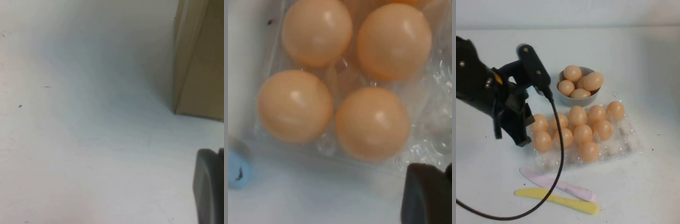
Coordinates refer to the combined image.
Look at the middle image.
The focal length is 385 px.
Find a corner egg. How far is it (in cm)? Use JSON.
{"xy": [372, 123], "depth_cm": 21.8}
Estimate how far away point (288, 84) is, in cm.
23.6
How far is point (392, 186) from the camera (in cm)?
27.9
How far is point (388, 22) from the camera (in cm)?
22.5
